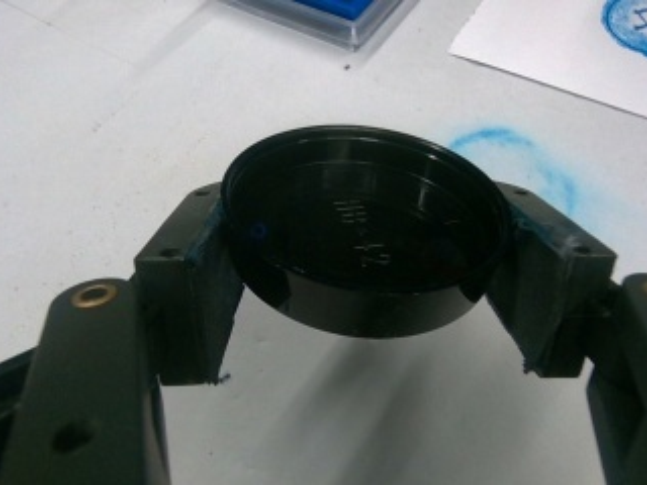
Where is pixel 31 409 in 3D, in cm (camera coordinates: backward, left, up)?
(-4.7, 3.1, -1.8)

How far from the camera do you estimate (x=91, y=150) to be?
0.186 meters

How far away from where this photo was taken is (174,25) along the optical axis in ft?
0.710

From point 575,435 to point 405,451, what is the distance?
45 millimetres

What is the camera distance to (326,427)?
124 millimetres

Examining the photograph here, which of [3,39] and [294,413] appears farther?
[3,39]

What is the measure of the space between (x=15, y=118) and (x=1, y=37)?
6.5cm

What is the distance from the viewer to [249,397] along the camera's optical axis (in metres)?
0.131

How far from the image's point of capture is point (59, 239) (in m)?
0.167

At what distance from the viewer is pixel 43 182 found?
7.13 inches

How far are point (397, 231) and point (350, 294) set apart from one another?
1.11 inches

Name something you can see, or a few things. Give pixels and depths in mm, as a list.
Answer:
- black cap (366,237): 85 mm

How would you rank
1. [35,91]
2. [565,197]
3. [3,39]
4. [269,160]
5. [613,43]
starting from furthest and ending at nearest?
[3,39] → [35,91] → [613,43] → [565,197] → [269,160]

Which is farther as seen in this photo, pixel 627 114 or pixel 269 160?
pixel 627 114

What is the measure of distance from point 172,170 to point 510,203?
0.135m

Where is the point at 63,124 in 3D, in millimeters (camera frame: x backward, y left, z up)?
(-195, 114, 52)

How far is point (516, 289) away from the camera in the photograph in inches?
2.99

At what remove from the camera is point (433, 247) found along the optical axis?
0.083m
